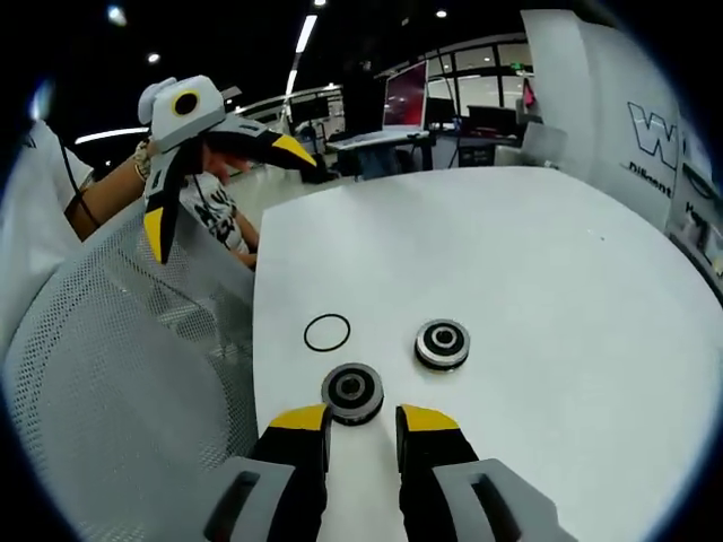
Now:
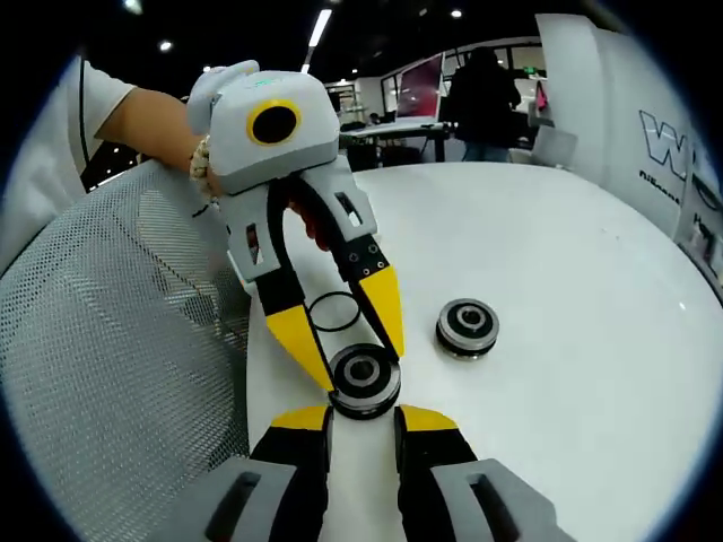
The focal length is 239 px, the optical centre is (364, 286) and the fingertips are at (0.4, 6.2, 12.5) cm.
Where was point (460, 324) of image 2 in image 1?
[434, 344]
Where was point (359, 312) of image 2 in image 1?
[348, 333]
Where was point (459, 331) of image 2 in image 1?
[434, 350]
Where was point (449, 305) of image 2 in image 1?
[425, 325]
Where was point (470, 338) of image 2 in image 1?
[444, 355]
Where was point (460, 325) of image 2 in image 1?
[434, 345]
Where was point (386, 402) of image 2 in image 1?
[372, 411]
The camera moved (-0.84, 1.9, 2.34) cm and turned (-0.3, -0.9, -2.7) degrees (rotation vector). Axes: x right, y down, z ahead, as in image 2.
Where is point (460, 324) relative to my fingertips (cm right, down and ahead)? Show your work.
In image 1: (434, 344)
Lens distortion: small
Without the rotation = (434, 344) rotated by (0.3, 0.9, 2.7) degrees = (435, 346)
Parallax in x = 435 - 460 = -25 px
Pixels from centre = 435 - 364 = 71 px
Depth = (focal length · move right - pixels from centre · move ahead) / parallax = (239 · (-0.84) - 71 · 2.34) / (-25) = (-200.76 - 166.14) / (-25) = -366.9 / (-25) = 14.7 cm
Right of the camera ≈ 6.3 cm
Down from the camera ≈ 2.5 cm
Offset = (right, down, depth) - fingertips = (6.3, 2.5, 14.7) - (0.4, 6.2, 12.5) = (5.9, -3.7, 2.2) cm
Between the fingers? no
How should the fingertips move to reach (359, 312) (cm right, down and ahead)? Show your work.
In image 1: (348, 333)
Lens distortion: small
Without the rotation = (348, 333) rotated by (0.3, 0.9, 2.7) degrees = (350, 331)
Parallax in y = 331 - 312 = 19 px
Pixels from centre = 331 - 286 = 45 px
Depth = (focal length · move down - pixels from centre · move ahead) / parallax = (239 · 1.9 - 45 · 2.34) / 19 = (454.1 - 105.3) / 19 = 348.8 / 19 = 18.4 cm
Right of the camera = (x - centre x) · depth / focal length = (359 - 364) · 18.4 / 239 = -0.4 cm
Down from the camera = (y - centre y) · depth / focal length = (312 - 286) · 18.4 / 239 = 2.0 cm
Offset = (right, down, depth) - fingertips = (-0.4, 2.0, 18.4) - (0.4, 6.2, 12.5) = (-0.8, -4.2, 5.9) cm
Between the fingers? no
